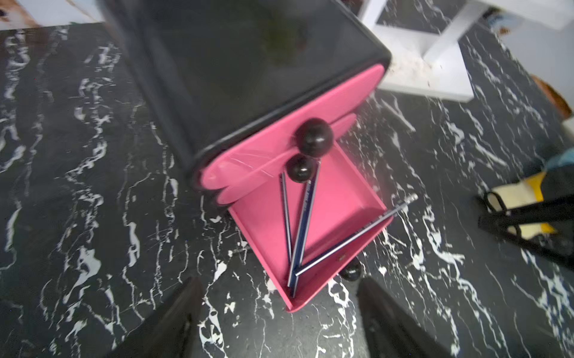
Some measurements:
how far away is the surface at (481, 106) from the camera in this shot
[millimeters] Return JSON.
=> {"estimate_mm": 394}
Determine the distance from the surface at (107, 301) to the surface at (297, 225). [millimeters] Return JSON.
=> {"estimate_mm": 242}
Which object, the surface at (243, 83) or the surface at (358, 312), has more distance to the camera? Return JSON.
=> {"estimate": "surface at (358, 312)"}
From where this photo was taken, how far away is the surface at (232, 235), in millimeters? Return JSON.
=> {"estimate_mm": 275}
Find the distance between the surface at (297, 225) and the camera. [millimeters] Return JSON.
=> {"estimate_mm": 274}
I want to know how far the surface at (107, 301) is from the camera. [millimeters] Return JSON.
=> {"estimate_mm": 236}
